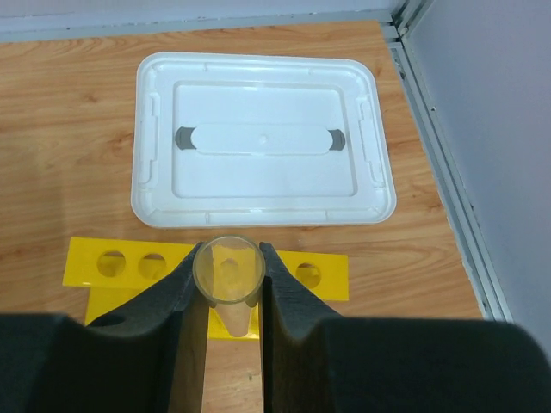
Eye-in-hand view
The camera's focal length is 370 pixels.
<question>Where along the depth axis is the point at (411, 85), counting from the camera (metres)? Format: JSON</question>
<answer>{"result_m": 0.538}</answer>
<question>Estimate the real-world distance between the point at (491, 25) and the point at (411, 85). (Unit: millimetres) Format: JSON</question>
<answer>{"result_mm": 121}</answer>
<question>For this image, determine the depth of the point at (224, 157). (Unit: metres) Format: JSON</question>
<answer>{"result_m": 0.424}</answer>
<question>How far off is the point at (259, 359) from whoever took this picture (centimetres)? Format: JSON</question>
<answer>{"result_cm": 36.8}</answer>
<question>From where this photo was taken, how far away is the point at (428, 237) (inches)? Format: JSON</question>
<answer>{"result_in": 17.5}</answer>
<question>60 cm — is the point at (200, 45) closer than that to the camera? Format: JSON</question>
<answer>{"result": true}</answer>
